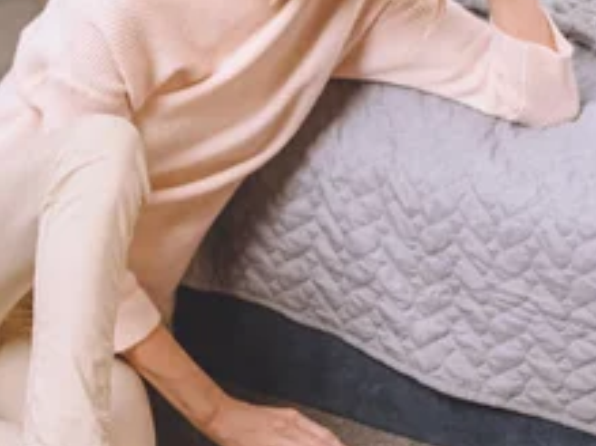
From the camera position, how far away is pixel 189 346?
7.96 feet

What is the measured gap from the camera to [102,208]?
74.6 inches

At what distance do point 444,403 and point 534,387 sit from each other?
148mm

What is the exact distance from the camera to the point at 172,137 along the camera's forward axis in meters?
2.10

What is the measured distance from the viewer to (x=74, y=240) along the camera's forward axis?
1.88 metres

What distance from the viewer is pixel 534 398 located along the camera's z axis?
2.07 m

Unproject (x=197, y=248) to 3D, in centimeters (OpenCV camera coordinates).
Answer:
(-11, 3, 228)

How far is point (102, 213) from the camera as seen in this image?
1.89 metres

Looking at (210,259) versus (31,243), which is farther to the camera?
(210,259)

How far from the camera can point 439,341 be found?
2.13m

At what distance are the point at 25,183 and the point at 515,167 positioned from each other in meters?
0.50

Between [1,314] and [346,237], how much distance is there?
0.38 meters

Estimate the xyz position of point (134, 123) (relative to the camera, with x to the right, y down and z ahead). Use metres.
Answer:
(-0.17, -0.10, 2.07)

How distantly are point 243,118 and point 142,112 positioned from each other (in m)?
0.12

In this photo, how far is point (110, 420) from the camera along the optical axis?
6.25ft

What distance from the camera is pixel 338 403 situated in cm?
230

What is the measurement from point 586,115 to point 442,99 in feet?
0.51

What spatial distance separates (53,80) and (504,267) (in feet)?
1.61

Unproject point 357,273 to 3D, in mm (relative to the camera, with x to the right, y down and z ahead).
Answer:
(64, 54, 2179)
